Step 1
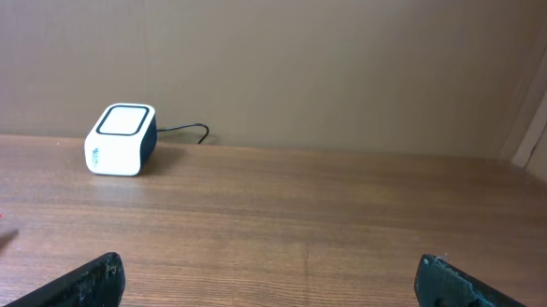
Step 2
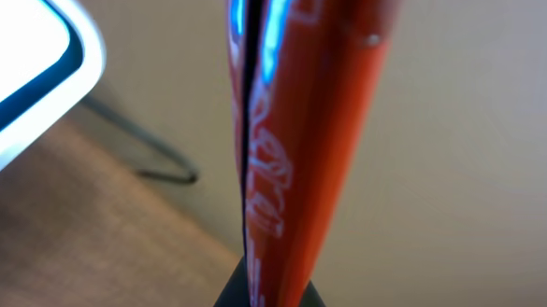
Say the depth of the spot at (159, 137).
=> 203 mm
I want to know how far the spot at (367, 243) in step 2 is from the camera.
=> 268 mm
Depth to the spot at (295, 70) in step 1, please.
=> 575 mm
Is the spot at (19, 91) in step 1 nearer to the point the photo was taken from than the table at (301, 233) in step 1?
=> nope
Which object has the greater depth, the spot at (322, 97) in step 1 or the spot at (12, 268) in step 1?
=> the spot at (322, 97) in step 1
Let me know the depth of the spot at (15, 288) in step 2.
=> 135 mm
